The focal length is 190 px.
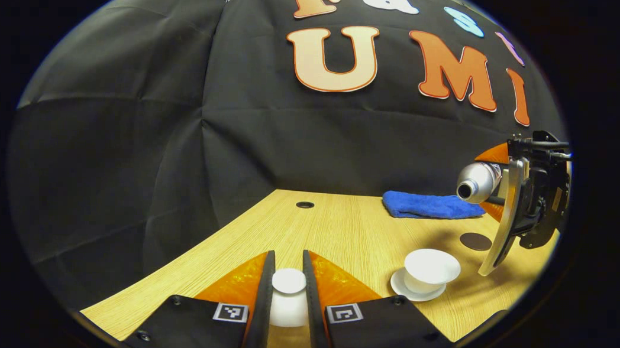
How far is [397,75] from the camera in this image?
0.516 meters

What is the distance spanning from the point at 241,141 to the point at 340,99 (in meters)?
0.393

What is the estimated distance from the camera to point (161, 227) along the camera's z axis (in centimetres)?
41.8

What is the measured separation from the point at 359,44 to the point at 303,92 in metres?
0.307

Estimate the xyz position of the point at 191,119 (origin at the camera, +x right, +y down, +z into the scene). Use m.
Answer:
(-0.398, -0.216, 0.529)

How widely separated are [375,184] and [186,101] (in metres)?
0.741

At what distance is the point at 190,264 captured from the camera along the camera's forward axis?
23.1cm

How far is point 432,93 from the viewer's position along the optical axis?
49.8 cm

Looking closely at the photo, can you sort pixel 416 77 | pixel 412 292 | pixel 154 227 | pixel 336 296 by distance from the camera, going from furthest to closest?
pixel 416 77 > pixel 154 227 > pixel 412 292 > pixel 336 296

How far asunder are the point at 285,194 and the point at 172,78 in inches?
24.12

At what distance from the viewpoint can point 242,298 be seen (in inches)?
2.89

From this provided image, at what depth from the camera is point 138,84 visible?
281mm

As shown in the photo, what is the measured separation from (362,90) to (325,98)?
0.135 m

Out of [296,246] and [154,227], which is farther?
[154,227]

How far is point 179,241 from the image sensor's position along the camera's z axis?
488mm

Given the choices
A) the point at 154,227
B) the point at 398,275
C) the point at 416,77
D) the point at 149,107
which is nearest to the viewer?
the point at 398,275

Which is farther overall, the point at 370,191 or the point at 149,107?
the point at 370,191

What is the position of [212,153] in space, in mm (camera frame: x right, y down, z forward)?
(-365, -89, 644)

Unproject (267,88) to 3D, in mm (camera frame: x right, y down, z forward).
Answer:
(-142, -351, 603)

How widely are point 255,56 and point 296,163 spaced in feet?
1.644

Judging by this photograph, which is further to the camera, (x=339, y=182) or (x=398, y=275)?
(x=339, y=182)

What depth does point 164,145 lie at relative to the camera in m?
0.425

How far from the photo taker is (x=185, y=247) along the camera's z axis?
51.2cm
